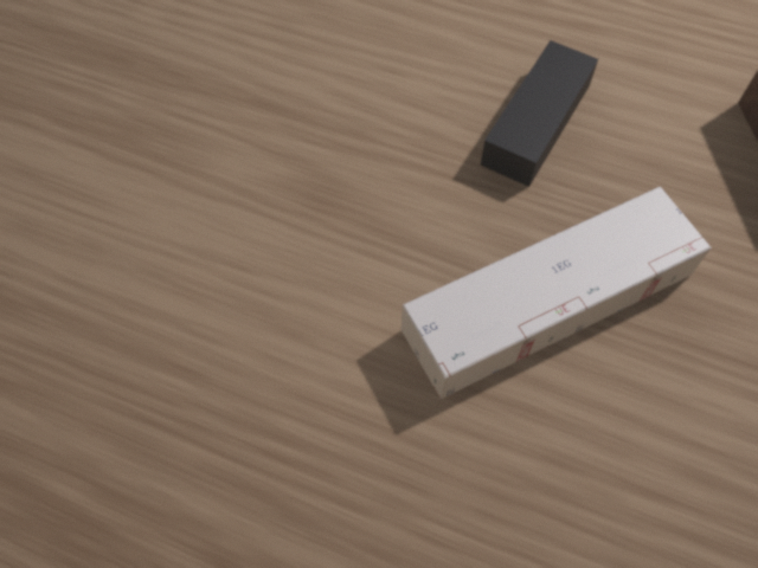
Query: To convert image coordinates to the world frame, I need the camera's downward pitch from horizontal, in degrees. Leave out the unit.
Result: 62
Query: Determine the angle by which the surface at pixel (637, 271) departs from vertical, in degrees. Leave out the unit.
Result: 90
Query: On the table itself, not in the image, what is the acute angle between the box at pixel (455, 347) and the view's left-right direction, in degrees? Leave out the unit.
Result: 27
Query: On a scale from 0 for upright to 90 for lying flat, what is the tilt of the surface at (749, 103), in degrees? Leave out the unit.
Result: 0
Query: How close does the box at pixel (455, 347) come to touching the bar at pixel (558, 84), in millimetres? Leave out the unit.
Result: 45
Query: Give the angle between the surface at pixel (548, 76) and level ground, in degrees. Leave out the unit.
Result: 0
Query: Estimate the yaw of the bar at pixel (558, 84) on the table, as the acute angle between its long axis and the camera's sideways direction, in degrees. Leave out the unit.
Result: 60
